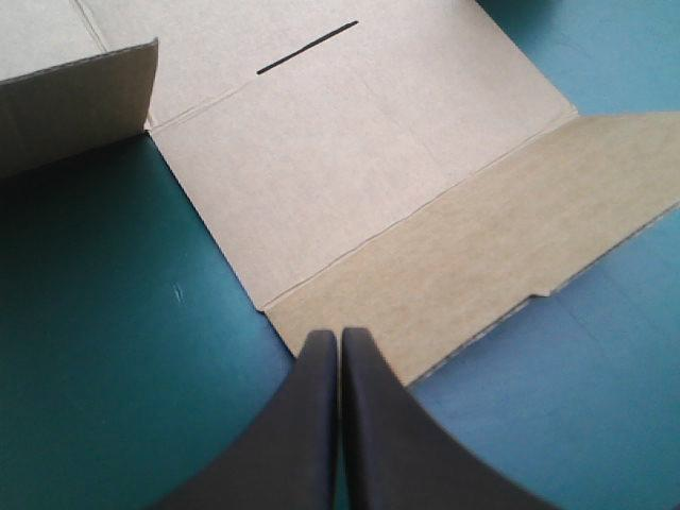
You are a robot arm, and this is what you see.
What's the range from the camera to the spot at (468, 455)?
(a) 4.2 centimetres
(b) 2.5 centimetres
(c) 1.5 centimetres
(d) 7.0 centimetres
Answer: d
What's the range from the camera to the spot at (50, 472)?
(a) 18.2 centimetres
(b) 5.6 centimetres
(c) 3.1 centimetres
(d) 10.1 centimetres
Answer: a
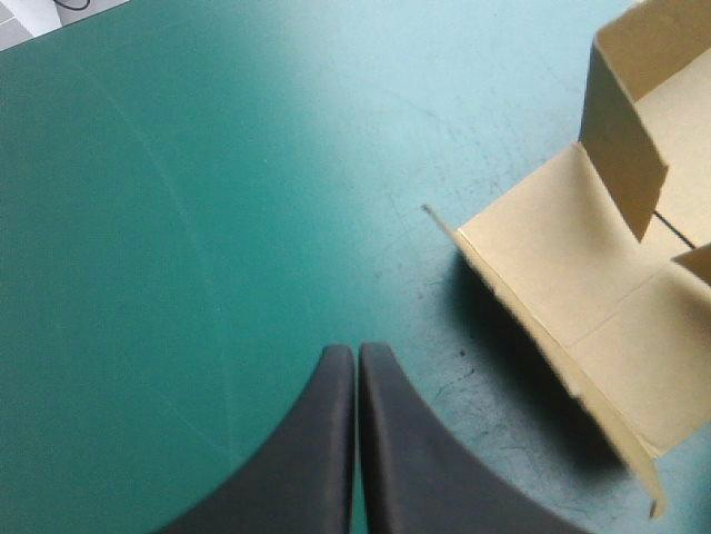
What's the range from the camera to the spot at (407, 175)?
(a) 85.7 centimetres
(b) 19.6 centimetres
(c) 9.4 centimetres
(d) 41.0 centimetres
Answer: d
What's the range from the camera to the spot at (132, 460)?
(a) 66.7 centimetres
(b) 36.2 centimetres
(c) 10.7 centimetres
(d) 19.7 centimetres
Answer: b
